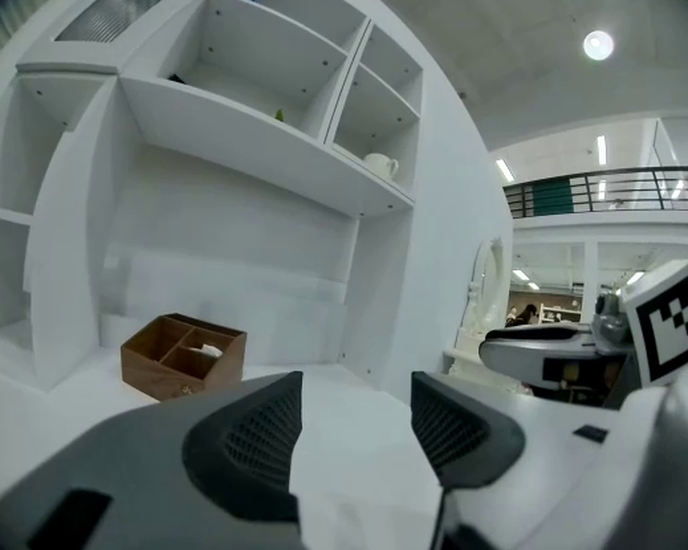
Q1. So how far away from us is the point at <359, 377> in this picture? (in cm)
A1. 55.5 cm

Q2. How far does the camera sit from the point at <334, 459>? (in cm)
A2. 23.1 cm

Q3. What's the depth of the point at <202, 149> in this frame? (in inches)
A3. 14.9 in

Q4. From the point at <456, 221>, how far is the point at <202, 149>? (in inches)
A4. 47.1 in

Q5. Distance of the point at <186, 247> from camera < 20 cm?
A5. nope

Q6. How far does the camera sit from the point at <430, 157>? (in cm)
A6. 89.7 cm

